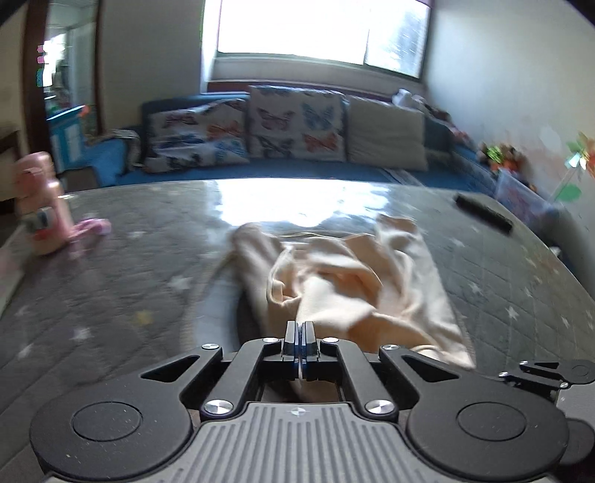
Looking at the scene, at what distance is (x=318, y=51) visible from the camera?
6.625 ft

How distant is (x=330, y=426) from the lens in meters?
0.053

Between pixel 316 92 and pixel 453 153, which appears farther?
pixel 453 153

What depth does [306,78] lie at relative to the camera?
6.723 ft

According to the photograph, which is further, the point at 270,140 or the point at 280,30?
the point at 280,30

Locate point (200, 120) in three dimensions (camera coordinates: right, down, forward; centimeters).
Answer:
(-59.5, -83.4, 140.8)

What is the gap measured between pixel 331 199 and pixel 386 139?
1458mm

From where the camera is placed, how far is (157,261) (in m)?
0.312

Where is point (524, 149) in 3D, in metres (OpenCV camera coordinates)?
(1.527, -0.765, 1.305)

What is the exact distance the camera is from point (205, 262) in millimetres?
322

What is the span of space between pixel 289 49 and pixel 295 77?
1.104ft

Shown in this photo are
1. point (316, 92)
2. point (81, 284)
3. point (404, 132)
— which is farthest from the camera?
point (404, 132)

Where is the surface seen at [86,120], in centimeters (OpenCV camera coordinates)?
(-250.7, -164.8, 217.4)

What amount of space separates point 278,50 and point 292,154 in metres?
1.329

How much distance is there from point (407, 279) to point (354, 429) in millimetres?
282

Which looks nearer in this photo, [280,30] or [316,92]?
[316,92]

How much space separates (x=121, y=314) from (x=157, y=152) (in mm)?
1410

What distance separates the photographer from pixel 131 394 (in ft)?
0.186

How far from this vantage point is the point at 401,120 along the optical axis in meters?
1.632

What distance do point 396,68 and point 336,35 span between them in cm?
70.3

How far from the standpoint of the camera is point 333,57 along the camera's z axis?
2.077 meters

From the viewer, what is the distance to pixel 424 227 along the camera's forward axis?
0.450m

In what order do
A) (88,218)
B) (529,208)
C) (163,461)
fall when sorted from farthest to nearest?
(529,208) > (88,218) > (163,461)
